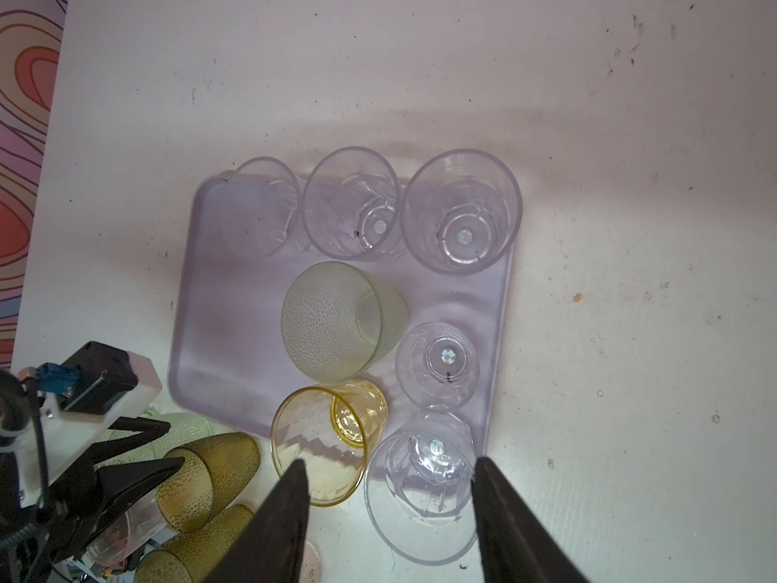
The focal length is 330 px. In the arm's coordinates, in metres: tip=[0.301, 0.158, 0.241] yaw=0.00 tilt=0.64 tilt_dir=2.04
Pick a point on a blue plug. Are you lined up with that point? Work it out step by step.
Blue plug: at (51, 384)
Where the gripper would land if lowered straight down: (457, 370)
Gap right in the picture ≈ -0.237 m
Gap up in the picture ≈ 0.006 m (measured in the arm's xy plane; from this camera angle, the point appears below the landing spot)
Picture right, in the arm's axes = (cos(yaw), sin(yaw)) = (cos(0.00), sin(0.00)) = (1.000, 0.000)
Picture up, in the arm's axes = (-sin(yaw), cos(yaw)) = (0.000, 1.000)
Move = gap right * picture right + gap up * picture up = -0.237 * (1.000, 0.000) + 0.006 * (0.000, 1.000) = (-0.237, 0.006) m
Goal = tip + move = (0.301, 0.158) + (-0.237, 0.006) = (0.064, 0.164) m
Distance to move = sqrt((-0.237)^2 + 0.006^2) = 0.237 m
Lined up (within 0.02 m)? 0.237 >= 0.02, so no
